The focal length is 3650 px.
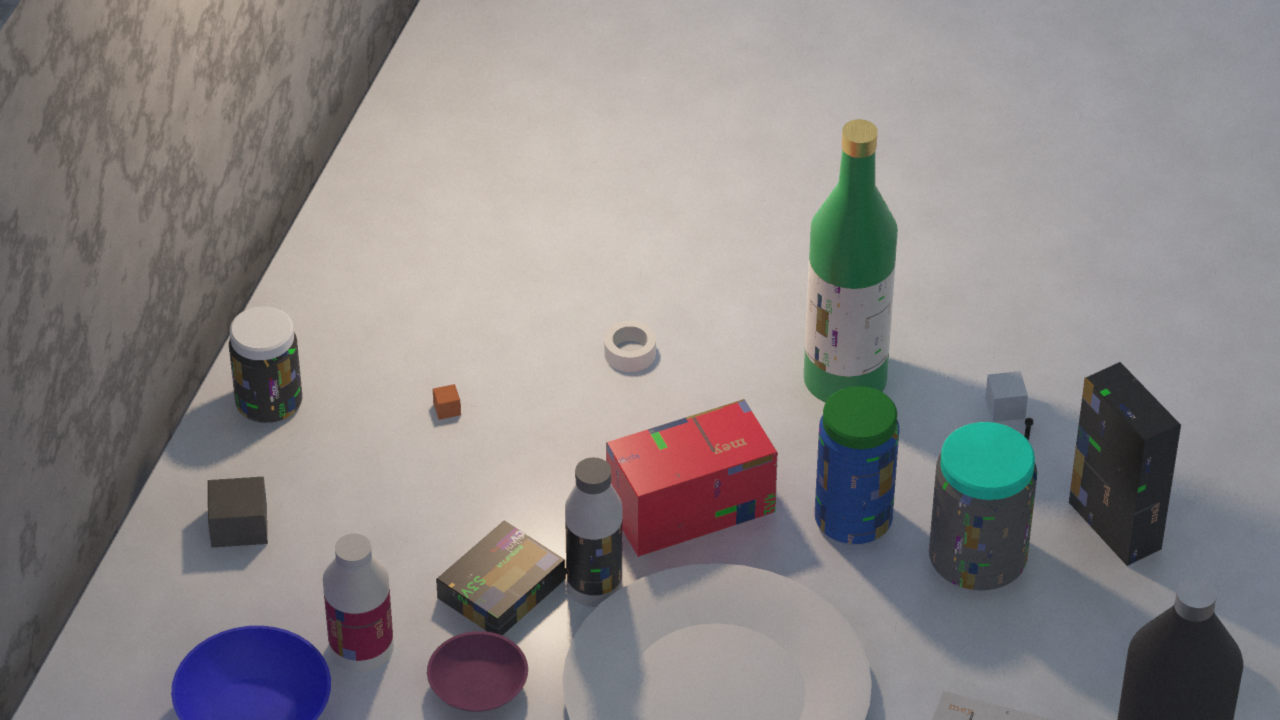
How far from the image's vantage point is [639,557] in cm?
316.4

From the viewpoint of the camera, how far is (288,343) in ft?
10.55

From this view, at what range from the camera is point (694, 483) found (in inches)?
123.06

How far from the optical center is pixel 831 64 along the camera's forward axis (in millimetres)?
3611

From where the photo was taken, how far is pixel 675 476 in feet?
10.25

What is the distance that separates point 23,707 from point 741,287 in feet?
2.58

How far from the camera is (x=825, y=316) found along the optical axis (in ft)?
10.55

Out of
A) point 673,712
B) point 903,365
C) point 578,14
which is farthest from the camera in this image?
point 578,14

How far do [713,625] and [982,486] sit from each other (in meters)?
0.26

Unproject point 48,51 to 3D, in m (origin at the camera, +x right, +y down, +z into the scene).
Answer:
(-0.462, -0.241, 2.857)

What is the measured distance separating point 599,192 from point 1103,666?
0.72 m

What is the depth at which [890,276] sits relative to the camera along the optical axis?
3.19 metres

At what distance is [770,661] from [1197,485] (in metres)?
0.43

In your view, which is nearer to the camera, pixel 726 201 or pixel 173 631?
pixel 173 631

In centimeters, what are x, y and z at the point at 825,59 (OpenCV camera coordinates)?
(18.4, -29.7, 361.6)

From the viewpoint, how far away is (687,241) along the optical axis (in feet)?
11.27

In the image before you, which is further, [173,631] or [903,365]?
[903,365]
